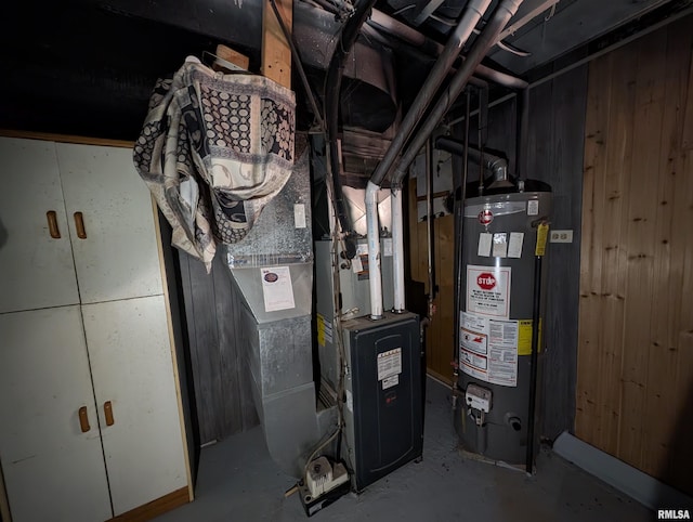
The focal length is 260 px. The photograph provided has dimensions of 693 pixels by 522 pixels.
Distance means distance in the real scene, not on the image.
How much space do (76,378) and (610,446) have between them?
2943 millimetres

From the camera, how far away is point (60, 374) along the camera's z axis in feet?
4.08

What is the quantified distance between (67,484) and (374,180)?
215 centimetres

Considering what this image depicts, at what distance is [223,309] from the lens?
6.62 feet

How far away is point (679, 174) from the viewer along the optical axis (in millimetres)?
1256

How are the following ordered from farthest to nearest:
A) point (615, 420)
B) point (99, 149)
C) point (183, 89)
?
point (615, 420), point (99, 149), point (183, 89)

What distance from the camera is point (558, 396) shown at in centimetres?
178

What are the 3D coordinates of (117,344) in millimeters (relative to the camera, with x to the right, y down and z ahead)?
(-1179, 432, 1349)

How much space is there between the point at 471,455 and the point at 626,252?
5.06ft

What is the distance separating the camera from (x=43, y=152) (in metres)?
1.18

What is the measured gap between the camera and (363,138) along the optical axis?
1.79 m

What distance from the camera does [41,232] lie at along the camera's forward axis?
1191 mm

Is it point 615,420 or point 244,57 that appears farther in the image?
point 615,420

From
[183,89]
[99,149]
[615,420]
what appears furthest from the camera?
[615,420]

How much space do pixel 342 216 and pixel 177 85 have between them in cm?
88

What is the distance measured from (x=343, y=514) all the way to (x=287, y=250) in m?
1.46

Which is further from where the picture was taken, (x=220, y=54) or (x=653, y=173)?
(x=653, y=173)

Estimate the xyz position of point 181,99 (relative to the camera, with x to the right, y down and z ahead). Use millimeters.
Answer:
(-598, -586, 949)

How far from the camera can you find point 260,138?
1.00 m

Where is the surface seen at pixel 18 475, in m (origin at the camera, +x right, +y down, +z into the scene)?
(-1.47, 0.97, 1.18)

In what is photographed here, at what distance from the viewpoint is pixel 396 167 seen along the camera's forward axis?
1.54 m

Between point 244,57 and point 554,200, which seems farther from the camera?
point 554,200

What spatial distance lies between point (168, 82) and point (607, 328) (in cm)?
254
